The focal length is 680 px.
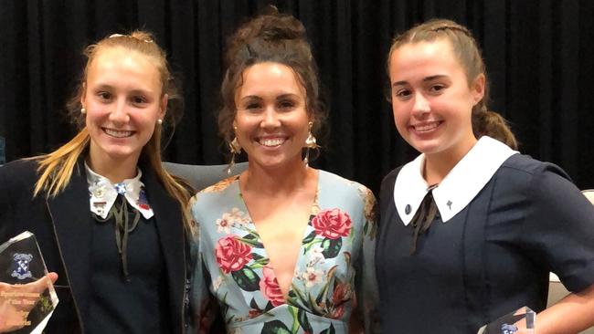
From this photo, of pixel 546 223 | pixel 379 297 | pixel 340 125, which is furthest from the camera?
pixel 340 125

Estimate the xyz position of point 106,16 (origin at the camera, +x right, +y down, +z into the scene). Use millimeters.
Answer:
(-853, -673, 3061)

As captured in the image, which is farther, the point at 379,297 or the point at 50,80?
the point at 50,80

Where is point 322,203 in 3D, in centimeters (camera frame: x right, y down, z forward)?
(6, 9, 173)

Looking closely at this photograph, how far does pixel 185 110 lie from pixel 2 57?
856 mm

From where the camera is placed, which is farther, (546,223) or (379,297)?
(379,297)

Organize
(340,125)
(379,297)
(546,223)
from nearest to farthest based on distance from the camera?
(546,223)
(379,297)
(340,125)

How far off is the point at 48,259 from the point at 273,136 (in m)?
0.60

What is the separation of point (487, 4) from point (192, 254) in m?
1.93

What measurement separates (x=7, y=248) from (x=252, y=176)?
644 millimetres

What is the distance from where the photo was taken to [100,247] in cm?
162

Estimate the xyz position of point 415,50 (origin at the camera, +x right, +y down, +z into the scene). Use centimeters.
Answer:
(25, -25, 146)

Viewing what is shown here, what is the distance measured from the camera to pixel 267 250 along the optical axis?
1.67m

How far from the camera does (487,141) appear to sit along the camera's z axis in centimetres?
146

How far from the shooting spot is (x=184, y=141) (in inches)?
122

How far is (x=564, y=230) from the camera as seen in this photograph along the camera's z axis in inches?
51.1

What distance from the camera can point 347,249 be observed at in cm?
168

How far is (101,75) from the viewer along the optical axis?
1678 mm

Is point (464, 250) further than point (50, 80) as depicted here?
No

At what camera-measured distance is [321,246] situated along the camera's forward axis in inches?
65.6

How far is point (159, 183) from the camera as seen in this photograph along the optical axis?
182 centimetres

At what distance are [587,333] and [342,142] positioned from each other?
136 centimetres

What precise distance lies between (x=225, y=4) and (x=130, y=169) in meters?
1.47
